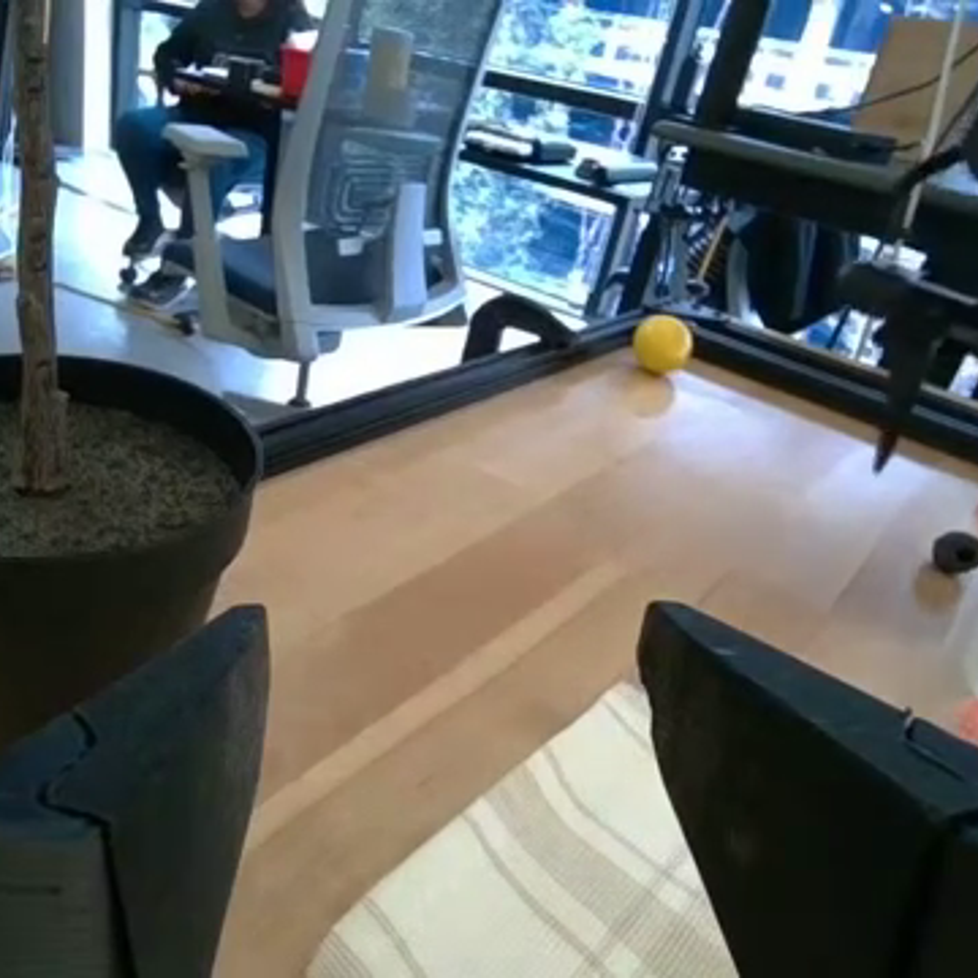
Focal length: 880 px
1. Lateral shift needed to align the end effector with the plant pot at x=39, y=531? Use a full sentence.
Lining my fingers up with the plant pot at x=39, y=531 takes a sideways move of 8.9cm to the left.
2. Is the plant pot at x=39, y=531 beyond where the jaws end up after a 21cm advance along their pointing direction? Yes or no?
No.
